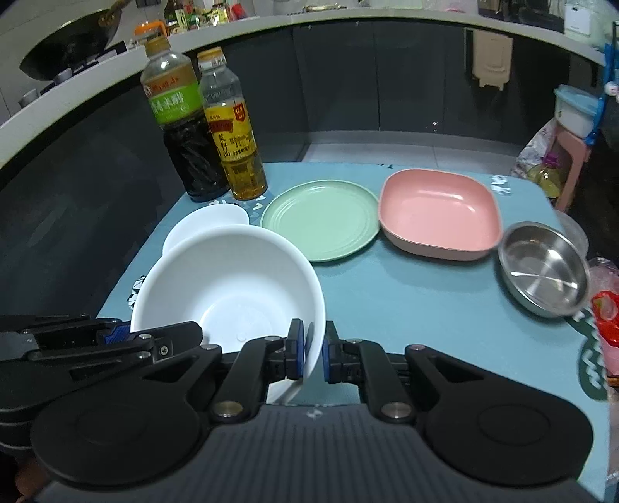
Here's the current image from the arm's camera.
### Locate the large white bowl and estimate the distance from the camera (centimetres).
228,279, 16.3 cm

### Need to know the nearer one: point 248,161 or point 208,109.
Point 208,109

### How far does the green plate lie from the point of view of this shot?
~34.1 cm

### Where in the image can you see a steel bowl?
542,271

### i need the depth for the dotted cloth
I can't see the dotted cloth here.

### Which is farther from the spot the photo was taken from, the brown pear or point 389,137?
I don't see a brown pear.

